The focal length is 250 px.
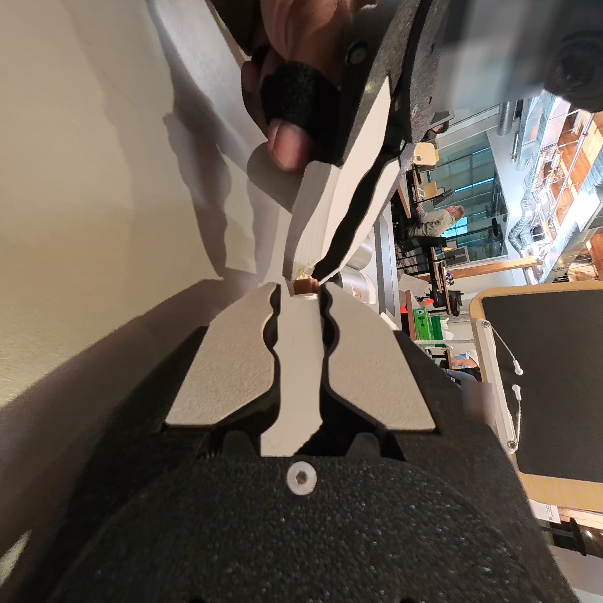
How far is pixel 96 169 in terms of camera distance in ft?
0.358

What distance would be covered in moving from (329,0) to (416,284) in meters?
4.462

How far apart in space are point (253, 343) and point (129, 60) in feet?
0.528

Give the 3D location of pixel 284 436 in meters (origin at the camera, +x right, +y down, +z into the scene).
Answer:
(-0.013, 0.100, 0.187)

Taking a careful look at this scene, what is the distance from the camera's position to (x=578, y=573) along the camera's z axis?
3.511 metres

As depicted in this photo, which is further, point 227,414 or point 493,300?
point 493,300

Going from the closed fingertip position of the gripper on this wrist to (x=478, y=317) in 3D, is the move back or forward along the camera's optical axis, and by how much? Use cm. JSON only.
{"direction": "forward", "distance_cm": 32.9}

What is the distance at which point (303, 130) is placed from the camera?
0.109 m

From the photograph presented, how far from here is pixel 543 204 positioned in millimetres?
4844

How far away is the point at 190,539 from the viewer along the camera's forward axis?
4.2 centimetres

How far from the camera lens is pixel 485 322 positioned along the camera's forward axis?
45.3 cm

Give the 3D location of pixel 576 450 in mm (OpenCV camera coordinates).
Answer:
(405, 220, 372)

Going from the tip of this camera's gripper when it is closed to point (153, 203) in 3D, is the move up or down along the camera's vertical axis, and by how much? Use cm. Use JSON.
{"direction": "up", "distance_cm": 4.1}

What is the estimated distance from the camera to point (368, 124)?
0.106 m

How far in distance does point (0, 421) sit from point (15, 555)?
4.0 centimetres

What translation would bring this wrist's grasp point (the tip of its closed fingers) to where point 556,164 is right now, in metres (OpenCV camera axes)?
(4.490, -2.410, 4.318)

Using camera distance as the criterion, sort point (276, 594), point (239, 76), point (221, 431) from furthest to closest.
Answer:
point (239, 76)
point (221, 431)
point (276, 594)

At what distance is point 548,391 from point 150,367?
0.557 m

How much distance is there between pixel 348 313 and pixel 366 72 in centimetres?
8.9

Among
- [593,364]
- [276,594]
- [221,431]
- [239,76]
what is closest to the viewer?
[276,594]

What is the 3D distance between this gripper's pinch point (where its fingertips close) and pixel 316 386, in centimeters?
12.8

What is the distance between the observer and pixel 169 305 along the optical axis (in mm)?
128

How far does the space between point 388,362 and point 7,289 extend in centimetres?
12.6

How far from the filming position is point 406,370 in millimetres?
79

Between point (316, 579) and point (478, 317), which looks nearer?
point (316, 579)

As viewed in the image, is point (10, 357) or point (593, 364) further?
point (593, 364)

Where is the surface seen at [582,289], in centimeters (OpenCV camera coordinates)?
(48.2, -2.1, 43.3)
